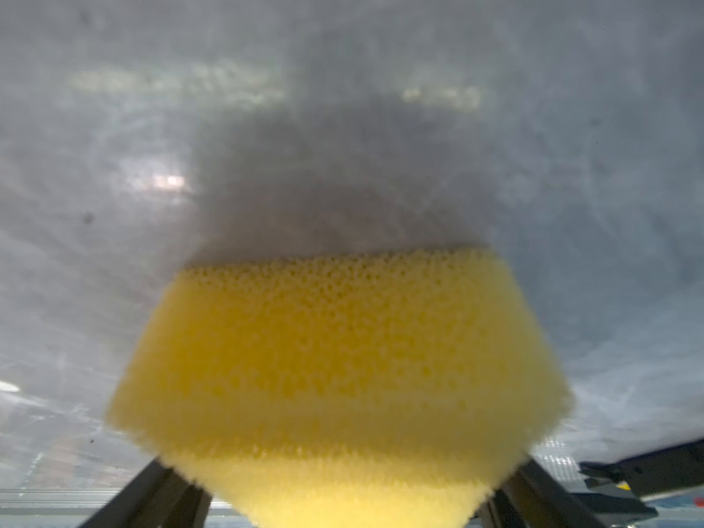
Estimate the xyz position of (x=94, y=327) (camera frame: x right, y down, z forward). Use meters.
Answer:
(-0.065, 0.015, 0.073)

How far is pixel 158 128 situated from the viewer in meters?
0.04

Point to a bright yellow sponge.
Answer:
[341, 365]

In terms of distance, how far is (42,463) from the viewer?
0.14m

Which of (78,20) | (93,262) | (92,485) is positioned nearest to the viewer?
(78,20)

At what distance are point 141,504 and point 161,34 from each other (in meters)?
0.08

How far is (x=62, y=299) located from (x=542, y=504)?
0.366ft

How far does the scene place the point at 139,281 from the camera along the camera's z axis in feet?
0.21

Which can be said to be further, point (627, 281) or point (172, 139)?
point (627, 281)

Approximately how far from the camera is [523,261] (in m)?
0.06

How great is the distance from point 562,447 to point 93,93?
188 millimetres

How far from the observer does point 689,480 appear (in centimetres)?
13.4

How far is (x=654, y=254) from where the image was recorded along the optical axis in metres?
0.06

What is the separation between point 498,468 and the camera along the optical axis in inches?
1.90

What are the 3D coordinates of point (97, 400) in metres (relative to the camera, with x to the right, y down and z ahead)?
(-0.087, 0.043, 0.099)

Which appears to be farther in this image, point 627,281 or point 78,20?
point 627,281

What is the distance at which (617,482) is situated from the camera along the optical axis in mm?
152

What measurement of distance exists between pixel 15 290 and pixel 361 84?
84 mm
